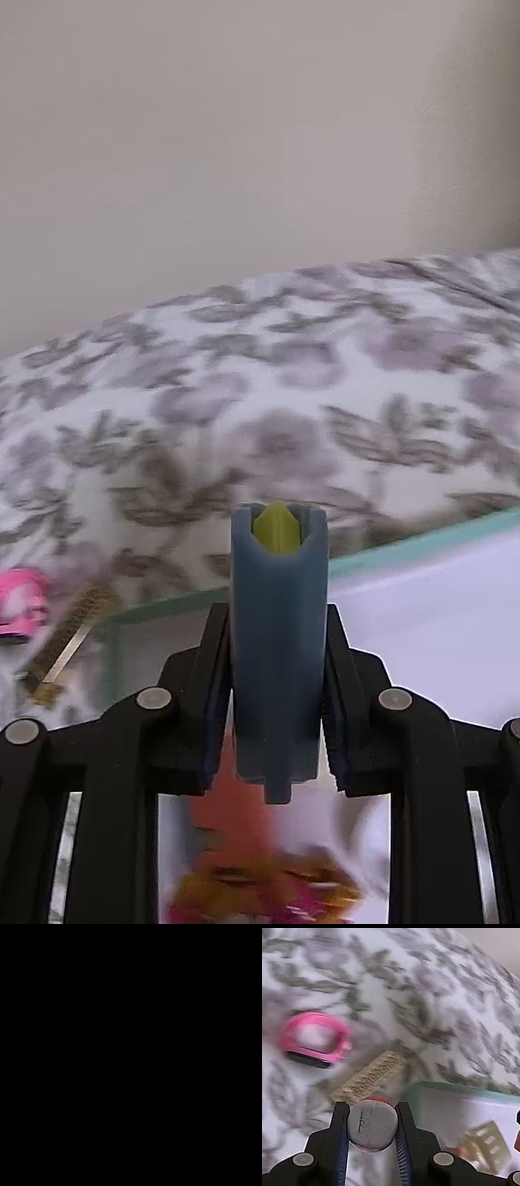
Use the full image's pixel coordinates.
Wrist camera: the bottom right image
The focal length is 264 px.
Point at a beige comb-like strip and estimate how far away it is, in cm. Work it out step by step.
Location: (370, 1076)
Edges: (359, 1070), (376, 1091)
Size in pixels = √((376 - 359)² + (1091 - 1070)²) = 27 px
True size ≈ 2.5 cm
Depth = focal length · true size / size in pixels = 264 · 2.5 / 27 = 24.4 cm
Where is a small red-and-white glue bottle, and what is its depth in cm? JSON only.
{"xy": [373, 1128], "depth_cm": 10.4}
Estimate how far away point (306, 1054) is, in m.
0.219
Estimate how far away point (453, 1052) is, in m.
0.312
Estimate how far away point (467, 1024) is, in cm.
34.3
